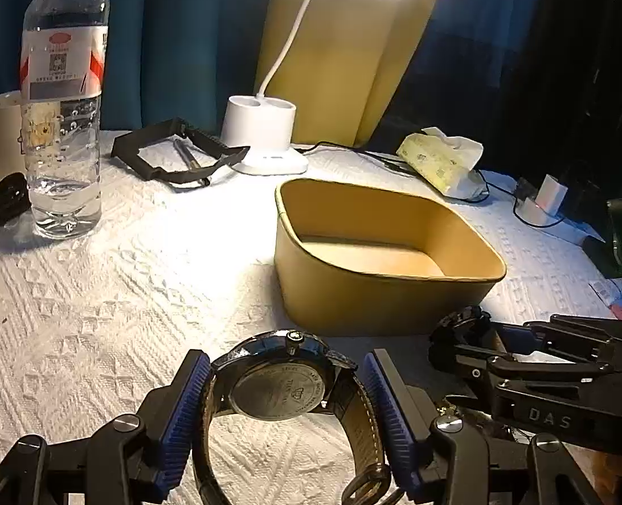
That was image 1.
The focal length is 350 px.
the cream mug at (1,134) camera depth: 23 centimeters
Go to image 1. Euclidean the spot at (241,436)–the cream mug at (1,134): 35 centimeters
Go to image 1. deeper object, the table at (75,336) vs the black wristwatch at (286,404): The table
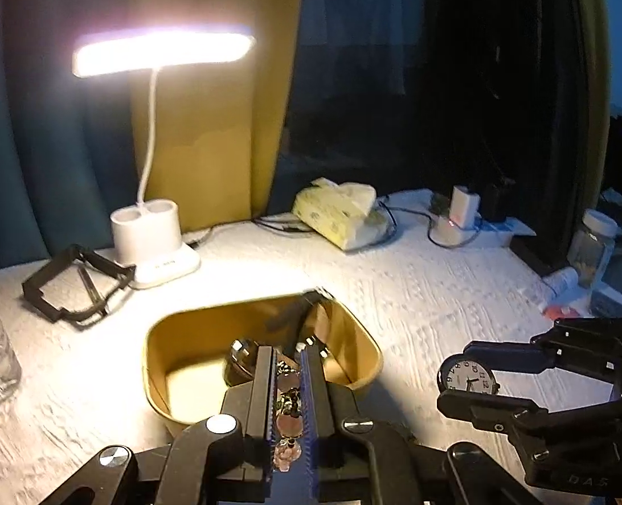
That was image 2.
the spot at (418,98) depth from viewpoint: 77 centimeters
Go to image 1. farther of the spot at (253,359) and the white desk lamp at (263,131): The white desk lamp at (263,131)
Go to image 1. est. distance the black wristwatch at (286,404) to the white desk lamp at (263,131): 36 centimeters
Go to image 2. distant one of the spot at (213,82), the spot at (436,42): The spot at (436,42)
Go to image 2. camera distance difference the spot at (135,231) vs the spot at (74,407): 17 centimeters
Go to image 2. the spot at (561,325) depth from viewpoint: 18 centimeters
